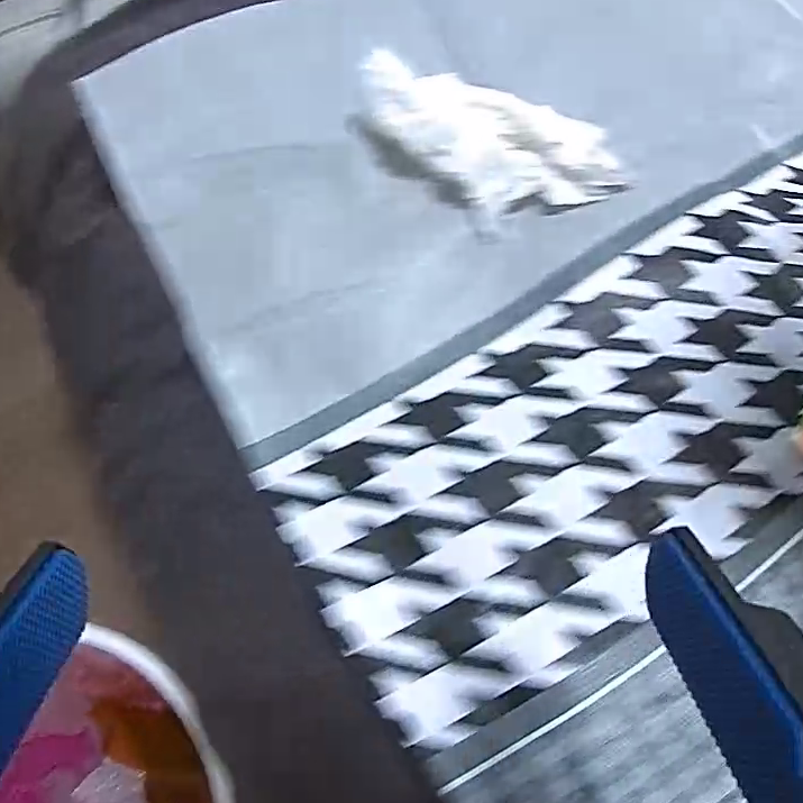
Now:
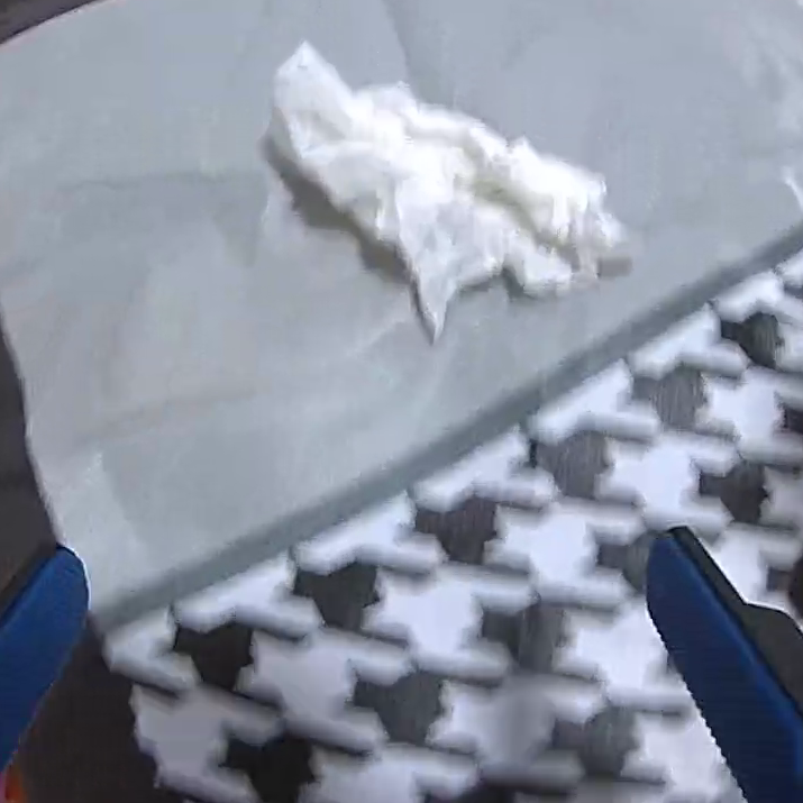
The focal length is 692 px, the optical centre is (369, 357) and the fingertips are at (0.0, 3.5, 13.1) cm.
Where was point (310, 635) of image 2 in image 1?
[414, 448]
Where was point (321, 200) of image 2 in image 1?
[401, 154]
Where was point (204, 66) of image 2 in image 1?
[294, 68]
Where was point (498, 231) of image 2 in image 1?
[529, 169]
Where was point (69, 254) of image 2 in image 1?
[206, 205]
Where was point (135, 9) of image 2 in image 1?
[225, 29]
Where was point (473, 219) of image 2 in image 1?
[510, 161]
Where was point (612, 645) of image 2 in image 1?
[640, 442]
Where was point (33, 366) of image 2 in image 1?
[192, 283]
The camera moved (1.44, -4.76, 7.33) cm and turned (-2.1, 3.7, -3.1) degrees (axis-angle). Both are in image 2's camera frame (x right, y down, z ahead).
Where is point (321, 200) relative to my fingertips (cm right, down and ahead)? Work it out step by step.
Match in image 1: (401, 154)
Lens distortion: small
Without the rotation = (401, 154) rotated by (2.1, -3.7, 3.1) degrees = (368, 127)
Disparity in y = 127 - 200 = -73 px
Pixels from centre = 127 - 357 = -230 px
Depth = (focal length * move down - pixels from centre * move ahead) / disparity = (692 * (-4.76) - (-230) * 7.33) / (-73) = (-3293.92 - (-1685.9)) / (-73) = -1608.02 / (-73) = 22.0 cm
Right of the camera: about -1.6 cm
Down from the camera: about -5.1 cm
Offset = (right, down, depth) - fingertips = (-1.6, -5.1, 22.0) - (0.0, 3.5, 13.1) = (-1.6, -8.6, 8.9) cm
If I closed now, would that point be between the fingertips? no
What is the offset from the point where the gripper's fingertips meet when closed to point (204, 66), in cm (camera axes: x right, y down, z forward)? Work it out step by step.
Match in image 1: (294, 68)
Lens distortion: too large to triangulate
Depth: about 25.9 cm
Right of the camera: about -6.7 cm
Down from the camera: about -11.9 cm
Offset = (right, down, depth) - fingertips = (-6.7, -11.9, 25.9) - (0.0, 3.5, 13.1) = (-6.7, -15.4, 12.8) cm
If I closed now, would that point be between the fingertips? no
